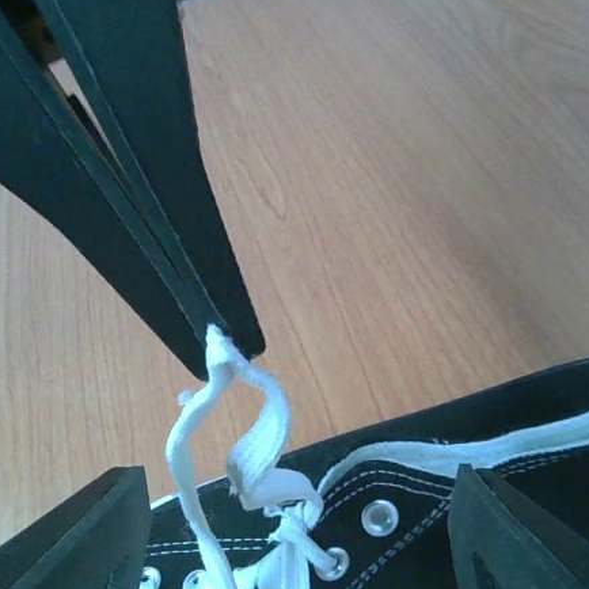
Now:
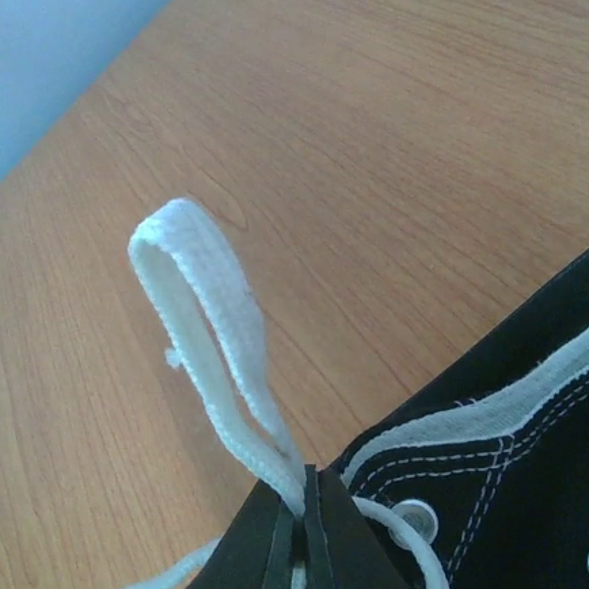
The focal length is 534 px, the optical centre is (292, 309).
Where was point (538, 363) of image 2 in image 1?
[501, 434]
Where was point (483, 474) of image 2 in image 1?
[439, 500]
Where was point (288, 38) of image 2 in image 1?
[376, 60]
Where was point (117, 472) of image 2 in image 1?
[99, 382]
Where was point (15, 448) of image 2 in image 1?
[1, 324]
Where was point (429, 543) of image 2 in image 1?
[385, 534]
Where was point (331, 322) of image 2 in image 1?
[333, 329]
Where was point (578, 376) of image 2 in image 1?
[525, 455]
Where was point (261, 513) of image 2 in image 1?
on the gripper
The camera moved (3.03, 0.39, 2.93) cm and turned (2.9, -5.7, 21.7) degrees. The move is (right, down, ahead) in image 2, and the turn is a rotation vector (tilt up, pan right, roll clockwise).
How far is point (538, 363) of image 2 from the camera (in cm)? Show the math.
Match in image 1: (501, 434)
Lens distortion: small
Corrected for the turn = (501, 434) rotated by (-2.9, 5.7, -21.7) degrees = (605, 367)
Disparity in x = 605 − 538 = 67 px
Pixels from centre = 605 − 292 = 313 px
Depth = (focal length × move right − pixels from centre × move ahead) ÷ disparity = (534 × 3.03 − 313 × 2.93) ÷ 67 = (1618.02 − 917.09) ÷ 67 = 700.93 ÷ 67 = 10.5 cm
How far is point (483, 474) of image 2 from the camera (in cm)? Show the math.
Match in image 1: (439, 500)
Lens distortion: small
Corrected for the turn = (439, 500) rotated by (-2.9, 5.7, -21.7) degrees = (570, 456)
Disparity in x = 570 − 483 = 87 px
Pixels from centre = 570 − 292 = 278 px
Depth = (focal length × move right − pixels from centre × move ahead) ÷ disparity = (534 × 3.03 − 278 × 2.93) ÷ 87 = (1618.02 − 814.54) ÷ 87 = 803.48 ÷ 87 = 9.2 cm
